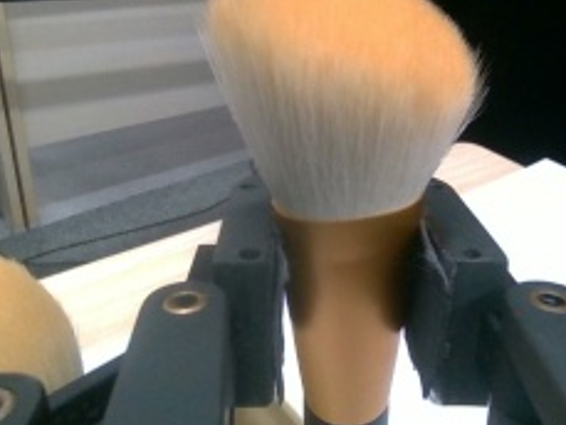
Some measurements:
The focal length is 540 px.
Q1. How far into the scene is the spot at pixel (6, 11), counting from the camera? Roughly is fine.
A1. around 117 cm

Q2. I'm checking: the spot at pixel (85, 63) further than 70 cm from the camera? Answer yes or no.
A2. yes

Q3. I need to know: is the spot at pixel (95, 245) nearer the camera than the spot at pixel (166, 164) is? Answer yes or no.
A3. yes

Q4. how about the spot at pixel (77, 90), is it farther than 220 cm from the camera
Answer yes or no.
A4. no

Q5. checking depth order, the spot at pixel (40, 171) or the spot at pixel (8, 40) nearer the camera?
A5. the spot at pixel (8, 40)

